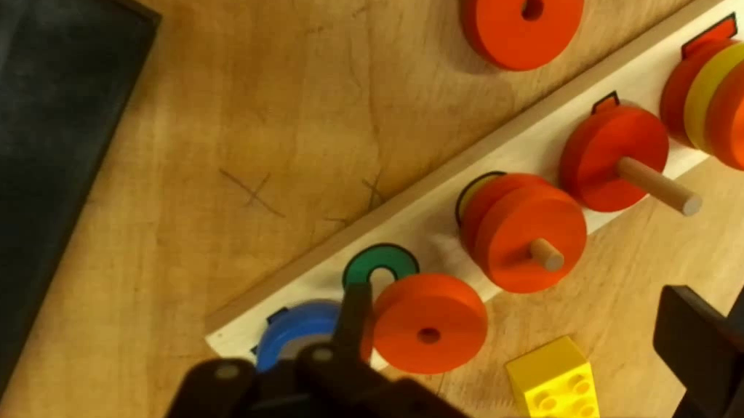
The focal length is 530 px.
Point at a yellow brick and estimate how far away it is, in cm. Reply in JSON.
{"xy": [551, 372], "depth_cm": 22.7}
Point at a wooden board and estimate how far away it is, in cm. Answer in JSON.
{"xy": [412, 223], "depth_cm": 17.6}
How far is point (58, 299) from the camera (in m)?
0.17
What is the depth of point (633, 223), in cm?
22.2
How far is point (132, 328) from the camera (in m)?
0.18
